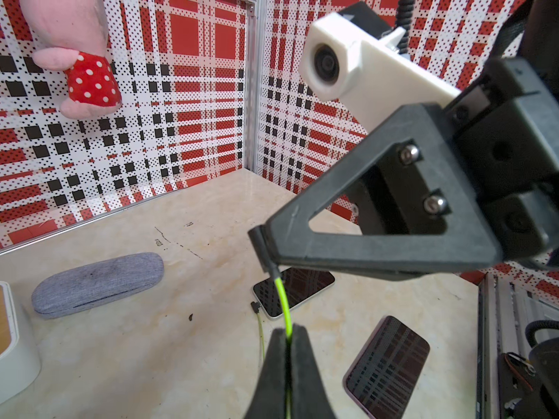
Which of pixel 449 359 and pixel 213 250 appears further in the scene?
pixel 213 250

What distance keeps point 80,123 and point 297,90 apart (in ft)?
1.668

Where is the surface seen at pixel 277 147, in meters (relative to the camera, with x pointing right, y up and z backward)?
(-0.005, 0.195, -0.782)

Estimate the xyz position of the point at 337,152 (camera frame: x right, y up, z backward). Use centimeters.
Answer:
(16.4, 14.9, -65.2)

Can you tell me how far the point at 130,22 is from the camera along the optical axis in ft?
1.536

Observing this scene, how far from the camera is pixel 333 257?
0.082 meters

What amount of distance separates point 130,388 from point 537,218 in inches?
15.38

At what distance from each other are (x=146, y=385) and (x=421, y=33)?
0.703 metres

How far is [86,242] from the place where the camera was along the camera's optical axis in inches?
18.52

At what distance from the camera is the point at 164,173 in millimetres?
663

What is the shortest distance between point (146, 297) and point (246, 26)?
681 mm

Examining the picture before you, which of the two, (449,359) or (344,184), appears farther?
(449,359)

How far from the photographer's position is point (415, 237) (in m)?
0.083

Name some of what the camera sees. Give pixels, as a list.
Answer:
- yellow-green earphone cable (281,297)

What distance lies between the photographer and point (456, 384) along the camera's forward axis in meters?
0.326

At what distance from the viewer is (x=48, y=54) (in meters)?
0.338

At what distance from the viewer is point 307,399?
62 mm

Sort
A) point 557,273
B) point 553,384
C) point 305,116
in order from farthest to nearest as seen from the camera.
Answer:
1. point 305,116
2. point 557,273
3. point 553,384
